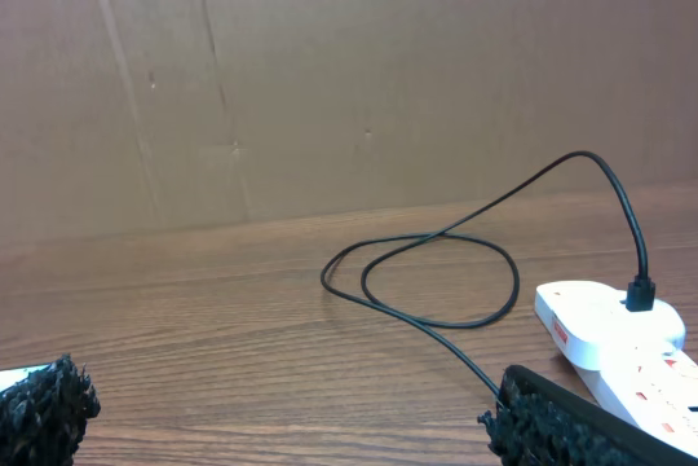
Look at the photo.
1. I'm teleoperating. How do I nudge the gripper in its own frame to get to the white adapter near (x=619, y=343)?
20.7 cm right, 10.5 cm down, 14.3 cm forward
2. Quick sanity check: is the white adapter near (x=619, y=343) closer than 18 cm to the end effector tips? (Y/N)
N
